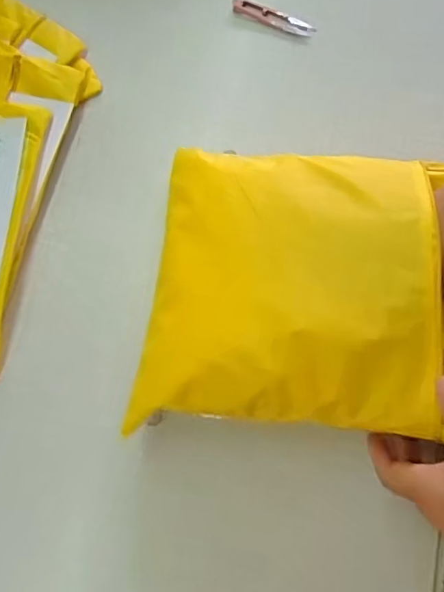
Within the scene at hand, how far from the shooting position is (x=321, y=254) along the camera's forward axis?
15.98 inches

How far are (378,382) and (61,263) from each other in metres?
0.315

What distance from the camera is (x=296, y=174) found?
0.450 m

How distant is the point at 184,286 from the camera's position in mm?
451

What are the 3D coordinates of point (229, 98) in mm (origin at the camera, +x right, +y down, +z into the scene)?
(9, -219, 559)

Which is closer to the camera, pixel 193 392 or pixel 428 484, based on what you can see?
pixel 428 484

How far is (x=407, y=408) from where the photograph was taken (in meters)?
0.395

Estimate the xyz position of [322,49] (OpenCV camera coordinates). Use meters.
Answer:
(0.114, -0.277, 0.548)

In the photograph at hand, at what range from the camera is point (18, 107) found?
551 millimetres

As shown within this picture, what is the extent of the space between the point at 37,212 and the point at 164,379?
0.225 metres

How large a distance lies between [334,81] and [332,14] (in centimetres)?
9.0

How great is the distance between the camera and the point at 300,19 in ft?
1.821

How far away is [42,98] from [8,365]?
0.265m

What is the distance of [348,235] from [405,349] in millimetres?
90

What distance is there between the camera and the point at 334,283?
398 mm

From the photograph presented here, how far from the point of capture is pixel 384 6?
1.798 feet

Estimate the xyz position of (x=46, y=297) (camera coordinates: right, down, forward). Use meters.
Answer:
(-0.158, -0.007, 0.529)

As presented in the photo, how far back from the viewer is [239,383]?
418 mm

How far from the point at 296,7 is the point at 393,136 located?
0.640 ft
